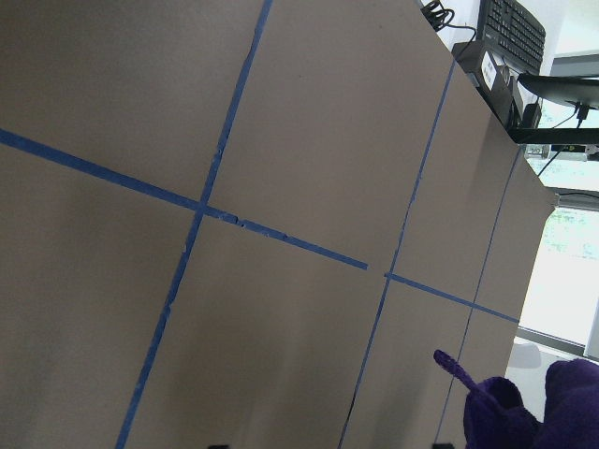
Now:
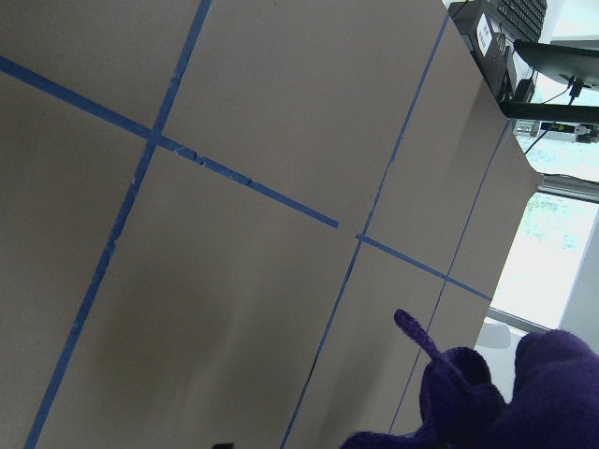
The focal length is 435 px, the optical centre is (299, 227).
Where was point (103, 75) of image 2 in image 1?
[157, 160]
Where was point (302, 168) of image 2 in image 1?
[331, 218]
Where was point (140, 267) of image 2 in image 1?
[193, 327]
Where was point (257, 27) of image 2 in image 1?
[285, 98]
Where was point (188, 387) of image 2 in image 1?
[239, 436]
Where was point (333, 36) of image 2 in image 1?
[351, 96]
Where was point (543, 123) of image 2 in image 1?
[553, 145]
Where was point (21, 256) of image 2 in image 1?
[93, 328]
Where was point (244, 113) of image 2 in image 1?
[277, 176]
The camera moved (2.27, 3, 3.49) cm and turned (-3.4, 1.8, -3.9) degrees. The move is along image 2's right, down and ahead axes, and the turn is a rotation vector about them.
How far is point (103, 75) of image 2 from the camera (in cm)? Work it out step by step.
Same point in image 1: (157, 160)
Lens distortion: small
Corrected for the turn = (157, 160) rotated by (3.4, -1.8, 3.9) degrees = (146, 122)
Parallax in y = 122 - 75 = 47 px
Pixels from centre = 122 - 227 = -105 px
Depth = (focal length · move down - pixels from centre · move ahead) / parallax = (435 · 3 - (-105) · 3.49) / 47 = (1305 - (-366.45)) / 47 = 1671.45 / 47 = 35.6 cm
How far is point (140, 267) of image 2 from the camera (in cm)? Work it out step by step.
Same point in image 1: (193, 327)
Lens distortion: small
Corrected for the turn = (193, 327) rotated by (3.4, -1.8, 3.9) degrees = (174, 293)
Parallax in x = 174 - 140 = 34 px
Pixels from centre = 174 - 299 = -125 px
Depth = (focal length · move right - pixels from centre · move ahead) / parallax = (435 · 2.27 - (-125) · 3.49) / 34 = (987.45 - (-436.25)) / 34 = 1423.7 / 34 = 41.9 cm
